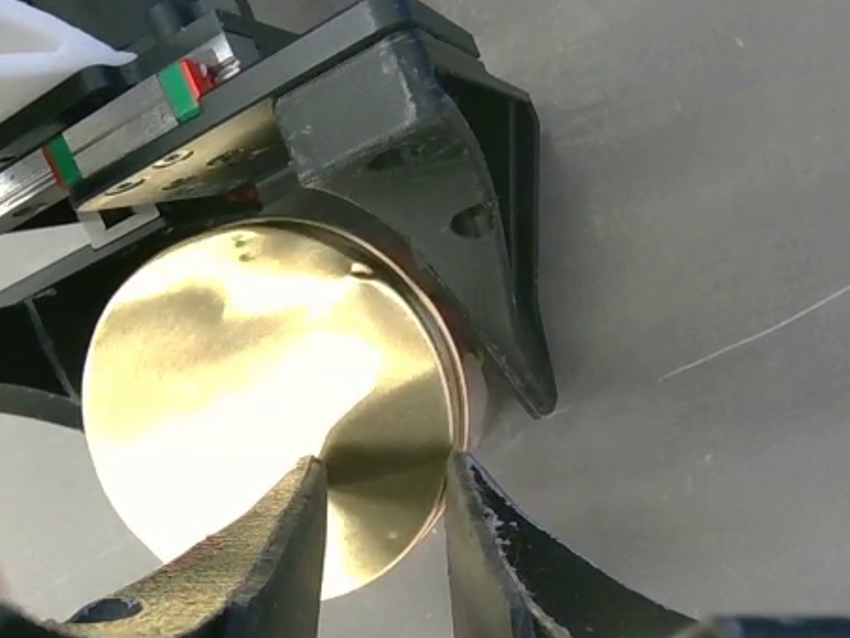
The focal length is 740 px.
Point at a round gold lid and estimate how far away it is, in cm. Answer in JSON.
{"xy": [267, 345], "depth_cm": 15.1}
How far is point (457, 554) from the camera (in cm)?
12.0
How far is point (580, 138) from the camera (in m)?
0.20
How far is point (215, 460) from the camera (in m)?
0.16
